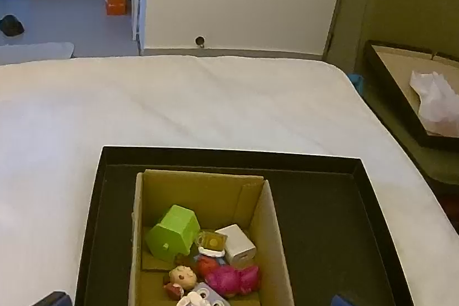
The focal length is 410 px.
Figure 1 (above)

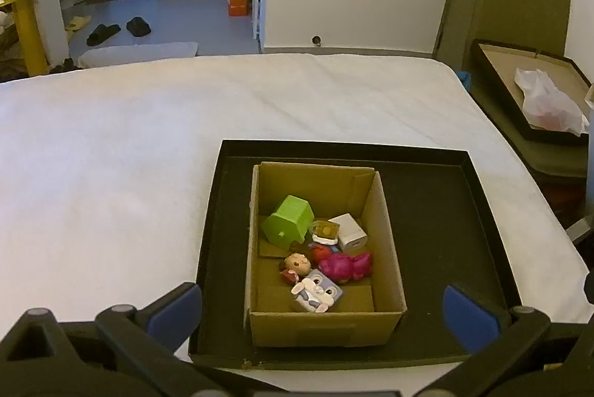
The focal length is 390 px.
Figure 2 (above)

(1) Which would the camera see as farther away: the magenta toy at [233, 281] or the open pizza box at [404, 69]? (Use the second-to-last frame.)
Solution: open pizza box
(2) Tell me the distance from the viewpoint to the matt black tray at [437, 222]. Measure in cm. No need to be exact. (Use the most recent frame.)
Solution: 57
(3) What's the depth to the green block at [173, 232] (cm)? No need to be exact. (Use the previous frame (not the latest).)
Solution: 47
